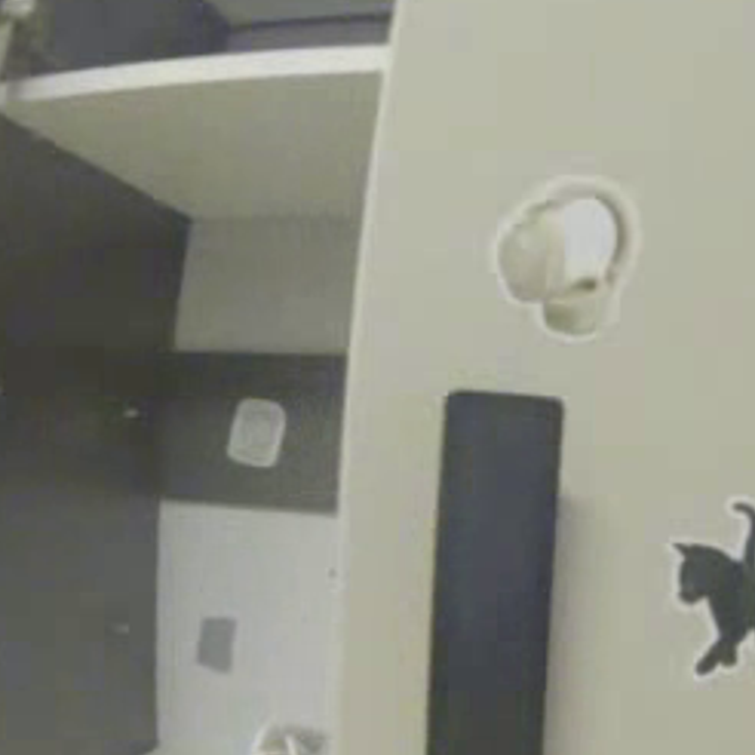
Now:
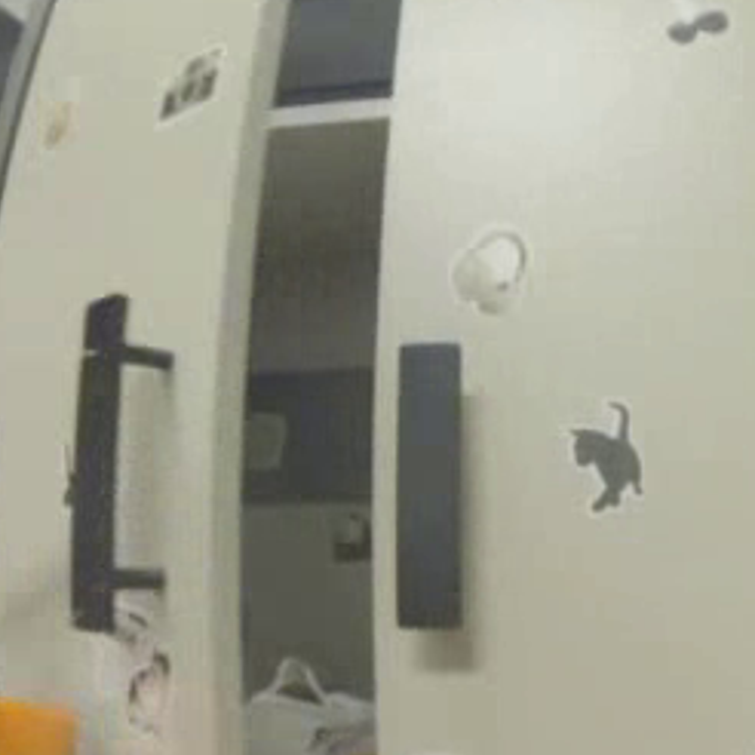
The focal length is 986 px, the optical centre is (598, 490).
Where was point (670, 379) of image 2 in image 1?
out of view
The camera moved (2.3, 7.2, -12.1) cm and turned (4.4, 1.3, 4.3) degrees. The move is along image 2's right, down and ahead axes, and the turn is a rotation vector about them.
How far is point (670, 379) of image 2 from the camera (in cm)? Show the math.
Match in image 1: out of view, so can't triangulate
Depth by eye ≈ 45.8 cm
